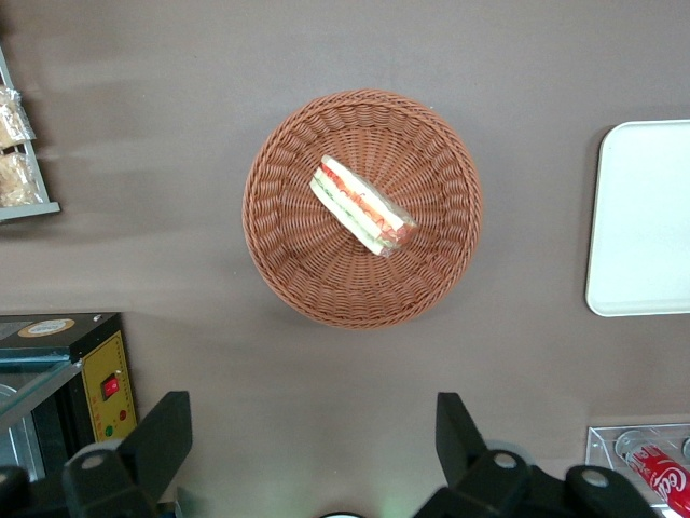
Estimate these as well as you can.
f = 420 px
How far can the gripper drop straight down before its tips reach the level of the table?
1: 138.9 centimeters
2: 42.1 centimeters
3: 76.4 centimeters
2
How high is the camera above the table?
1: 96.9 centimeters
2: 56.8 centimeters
2
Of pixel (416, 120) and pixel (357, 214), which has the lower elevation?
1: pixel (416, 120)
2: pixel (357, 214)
1
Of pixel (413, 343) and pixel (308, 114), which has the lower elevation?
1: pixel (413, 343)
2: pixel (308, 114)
1
